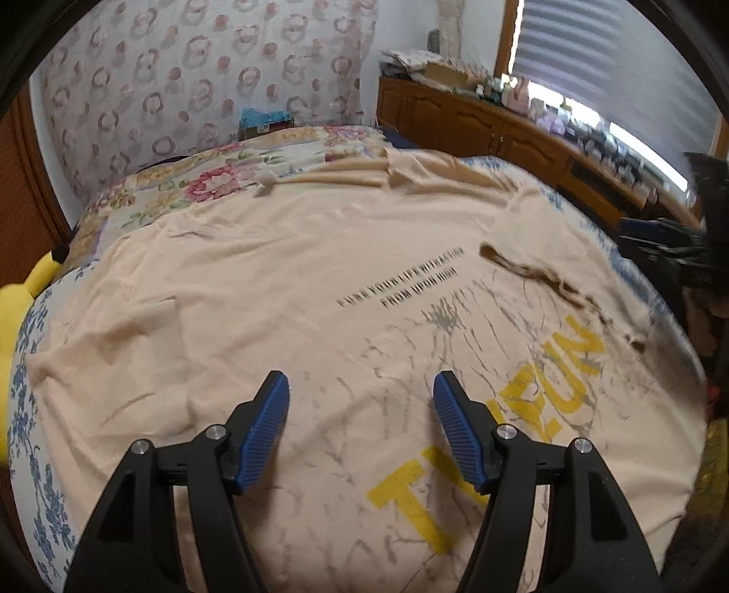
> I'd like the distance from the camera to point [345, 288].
16.4 centimeters.
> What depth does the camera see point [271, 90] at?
136.2 centimeters.
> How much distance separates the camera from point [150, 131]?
110.4 centimeters.
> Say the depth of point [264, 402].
9.0 centimeters.
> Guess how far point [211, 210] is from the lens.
20.8 centimeters.
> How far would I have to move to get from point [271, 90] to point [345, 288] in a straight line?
190.8 centimeters.
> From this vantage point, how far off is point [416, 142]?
165.2 centimeters.
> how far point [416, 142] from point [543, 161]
94.6 centimeters.
